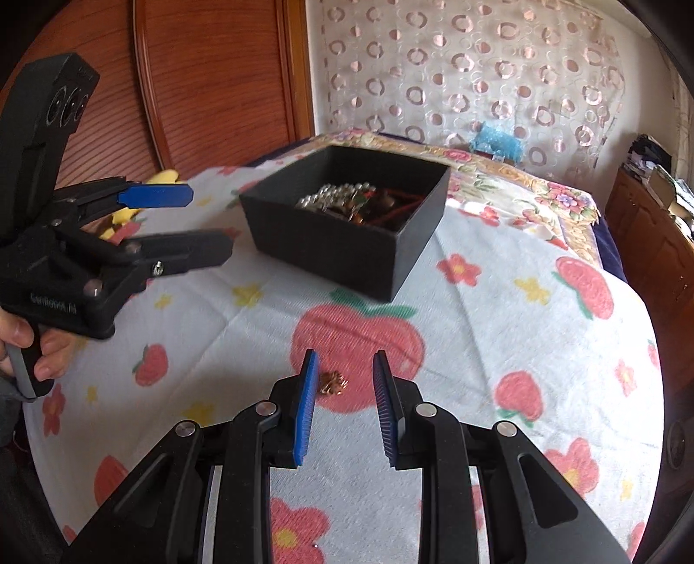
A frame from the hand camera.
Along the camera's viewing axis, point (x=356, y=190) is 0.246 m out.
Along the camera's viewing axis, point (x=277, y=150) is 1.075 m out.
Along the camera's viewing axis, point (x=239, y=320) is 0.173 m out.
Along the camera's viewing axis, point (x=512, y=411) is 0.118 m out.
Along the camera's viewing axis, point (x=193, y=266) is 0.104 m out.
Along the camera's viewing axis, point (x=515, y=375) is 0.132 m out.
